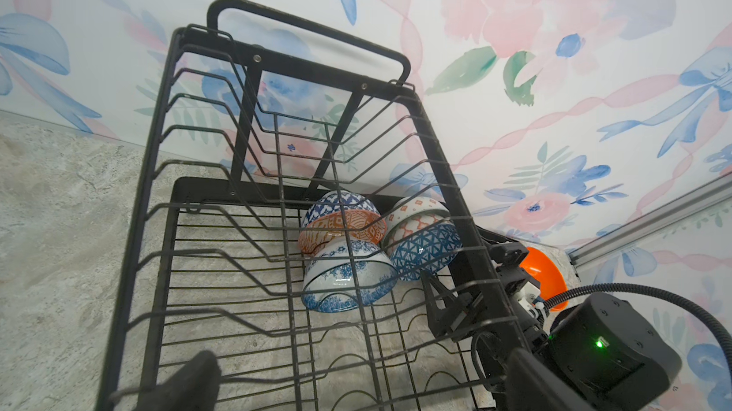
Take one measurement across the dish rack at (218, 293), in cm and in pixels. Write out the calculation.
Real size ≈ 21.9 cm
Edge pixels: (132, 215), (488, 253)
Size in the image = √((488 - 132)² + (253 - 215)²) = 358 px
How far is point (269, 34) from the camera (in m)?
0.32
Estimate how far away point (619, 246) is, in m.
0.68
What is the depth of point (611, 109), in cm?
42.6
